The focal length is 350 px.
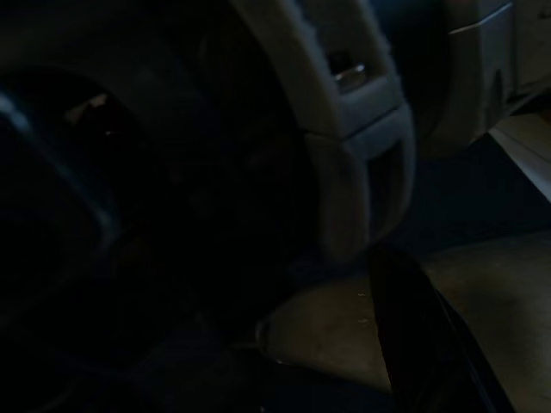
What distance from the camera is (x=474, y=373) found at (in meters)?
0.065

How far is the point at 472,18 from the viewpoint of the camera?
69 mm

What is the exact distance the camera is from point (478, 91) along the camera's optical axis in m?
0.078

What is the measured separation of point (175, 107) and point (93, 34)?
16 mm

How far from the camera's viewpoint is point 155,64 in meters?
0.055

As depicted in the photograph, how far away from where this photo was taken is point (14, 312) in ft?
0.158

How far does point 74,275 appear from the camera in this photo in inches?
2.05

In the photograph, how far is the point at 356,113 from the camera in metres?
0.060

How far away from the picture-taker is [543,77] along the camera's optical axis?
8.2 centimetres

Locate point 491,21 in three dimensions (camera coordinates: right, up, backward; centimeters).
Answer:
(4.5, 3.9, -7.0)

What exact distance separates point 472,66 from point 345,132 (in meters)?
0.039

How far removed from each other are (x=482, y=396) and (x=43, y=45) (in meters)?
0.099

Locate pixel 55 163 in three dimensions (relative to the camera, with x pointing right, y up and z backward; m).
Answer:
(-0.031, 0.006, -0.047)

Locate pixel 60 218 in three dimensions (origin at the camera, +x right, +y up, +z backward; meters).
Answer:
(-0.032, -0.002, -0.049)

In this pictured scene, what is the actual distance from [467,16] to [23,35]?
0.082 meters

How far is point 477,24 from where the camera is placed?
6.9 centimetres
